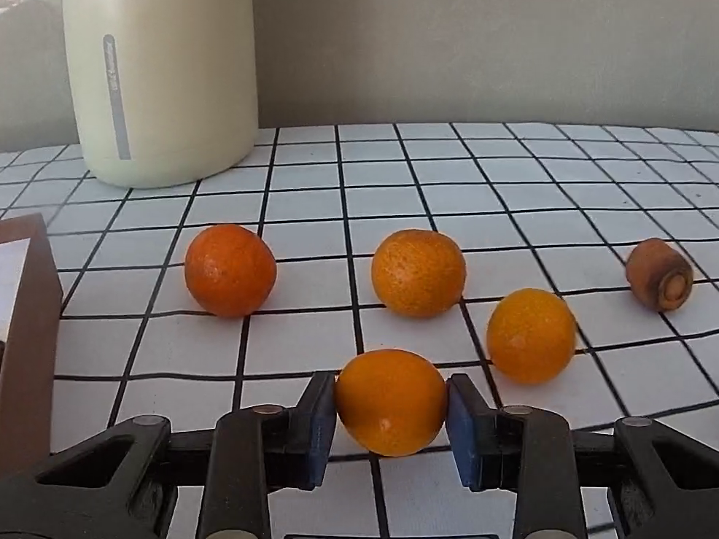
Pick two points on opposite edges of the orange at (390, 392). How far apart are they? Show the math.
Physical size ≈ 2.9 cm
Opposite edges: (390, 349), (390, 456)
Size in the image = 456 - 349 = 107 px
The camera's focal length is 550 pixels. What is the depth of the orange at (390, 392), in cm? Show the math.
Distance from the camera = focal length * physical size / size in the image = 550 * 2.9 / 107 = 14.9 cm
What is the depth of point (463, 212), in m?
0.32
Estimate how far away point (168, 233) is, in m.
0.29
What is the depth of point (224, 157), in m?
0.35
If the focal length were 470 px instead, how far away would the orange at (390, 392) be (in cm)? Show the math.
Distance from the camera = focal length * physical size / size in the image = 470 * 2.9 / 107 = 12.7 cm
